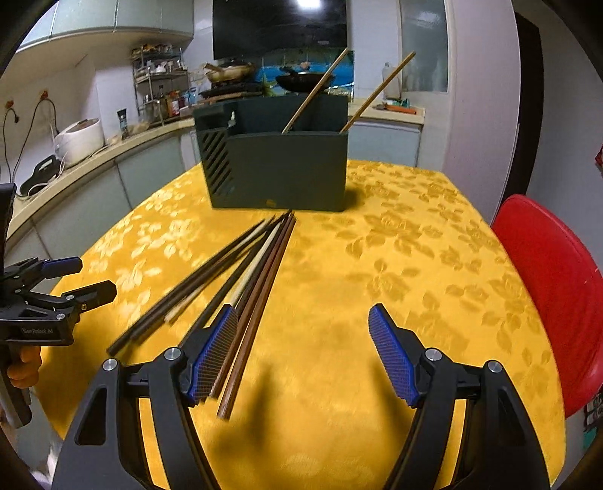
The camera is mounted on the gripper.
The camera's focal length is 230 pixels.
Along the optical axis, the point at (191,155) is offset behind the point at (311,165) by 79 cm.
Measured in 3D, the distance from the point at (191,155) to the point at (430,102) is 118 cm.
The depth at the point at (438,355) is 7 cm.
